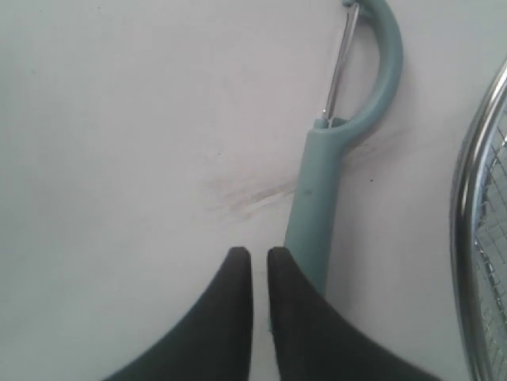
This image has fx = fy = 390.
remaining stroke from the jaw tips to the peeler at (317, 198) - 5.4 cm
shift to point the jaws at the peeler at (317, 198) - 2.7 cm right; 0.4 cm up
